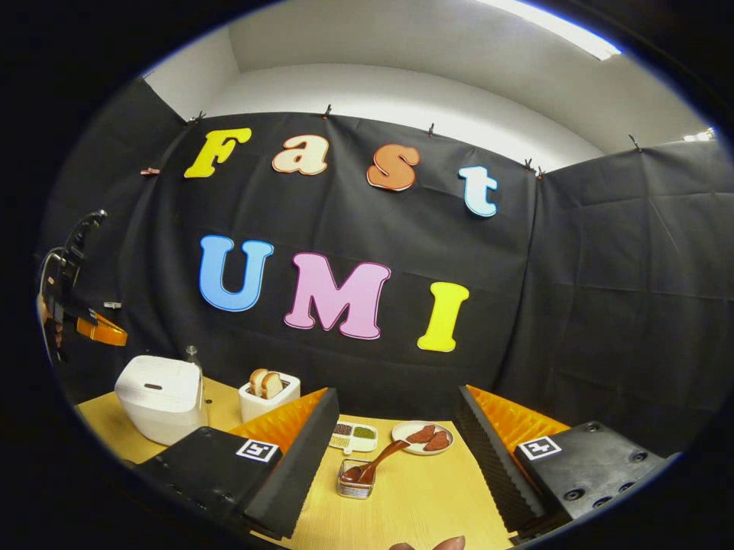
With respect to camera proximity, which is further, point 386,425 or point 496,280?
point 496,280

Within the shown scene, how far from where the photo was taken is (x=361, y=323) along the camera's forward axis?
88.0 cm

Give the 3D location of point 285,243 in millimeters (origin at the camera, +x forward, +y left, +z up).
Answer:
(895, 312, 136)

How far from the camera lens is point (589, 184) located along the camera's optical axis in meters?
0.656

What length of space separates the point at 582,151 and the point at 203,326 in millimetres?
2762

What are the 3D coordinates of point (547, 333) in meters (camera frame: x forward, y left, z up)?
(0.738, -0.694, -0.259)

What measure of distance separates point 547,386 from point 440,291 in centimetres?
61.7

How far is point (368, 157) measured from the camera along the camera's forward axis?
0.940 metres

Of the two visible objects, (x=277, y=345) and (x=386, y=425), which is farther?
(x=277, y=345)

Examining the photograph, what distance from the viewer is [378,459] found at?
0.382 metres

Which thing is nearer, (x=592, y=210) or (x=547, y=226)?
(x=592, y=210)

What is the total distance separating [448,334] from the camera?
88.8 centimetres

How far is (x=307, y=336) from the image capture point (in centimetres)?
87.2

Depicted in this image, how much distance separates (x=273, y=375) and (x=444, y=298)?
0.677 metres

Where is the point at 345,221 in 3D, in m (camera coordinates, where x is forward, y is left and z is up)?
(0.905, 0.082, 0.230)

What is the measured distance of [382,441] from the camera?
590 mm

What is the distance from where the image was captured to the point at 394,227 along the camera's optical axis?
920mm

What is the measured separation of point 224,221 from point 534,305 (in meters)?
1.322

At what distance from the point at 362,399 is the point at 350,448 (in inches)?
12.86

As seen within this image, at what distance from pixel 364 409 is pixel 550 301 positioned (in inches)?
35.48

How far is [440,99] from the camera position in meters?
1.099
